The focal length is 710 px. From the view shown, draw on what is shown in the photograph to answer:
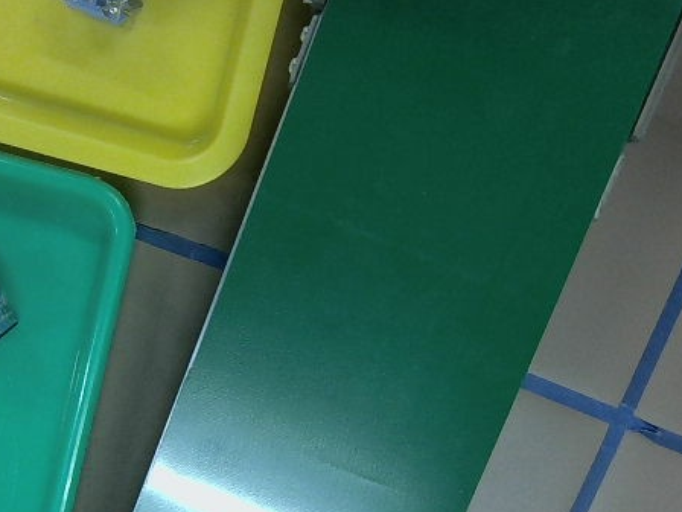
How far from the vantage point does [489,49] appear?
12.66 inches

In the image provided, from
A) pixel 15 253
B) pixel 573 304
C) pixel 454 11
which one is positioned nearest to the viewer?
pixel 454 11

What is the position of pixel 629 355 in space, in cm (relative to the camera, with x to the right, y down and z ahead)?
(16.7, 5.8, 41.1)

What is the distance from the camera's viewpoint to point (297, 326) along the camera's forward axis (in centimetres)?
32.8

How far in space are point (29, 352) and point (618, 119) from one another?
0.325 m

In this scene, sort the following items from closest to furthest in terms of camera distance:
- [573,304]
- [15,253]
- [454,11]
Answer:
[454,11] → [15,253] → [573,304]

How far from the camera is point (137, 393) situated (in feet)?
1.293

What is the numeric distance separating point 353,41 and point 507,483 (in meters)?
0.264

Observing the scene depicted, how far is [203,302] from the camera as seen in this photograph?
1.285ft

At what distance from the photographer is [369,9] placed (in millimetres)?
317

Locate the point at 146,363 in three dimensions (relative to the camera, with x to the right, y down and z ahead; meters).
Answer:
(-0.109, 0.060, 0.393)

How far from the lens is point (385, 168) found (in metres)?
0.324

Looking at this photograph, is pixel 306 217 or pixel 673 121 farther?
pixel 673 121

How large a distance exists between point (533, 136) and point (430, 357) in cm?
11.1

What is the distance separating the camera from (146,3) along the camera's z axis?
1.233ft

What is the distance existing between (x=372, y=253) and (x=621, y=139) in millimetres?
124

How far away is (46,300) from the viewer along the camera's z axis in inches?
15.13

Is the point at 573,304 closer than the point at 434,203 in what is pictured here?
No

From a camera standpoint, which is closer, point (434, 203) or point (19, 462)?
point (434, 203)

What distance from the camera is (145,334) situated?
0.391 m

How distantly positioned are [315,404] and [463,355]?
2.88 inches

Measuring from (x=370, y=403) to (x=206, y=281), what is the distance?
4.72 inches

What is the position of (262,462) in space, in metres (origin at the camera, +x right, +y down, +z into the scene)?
(-0.037, 0.098, 0.332)
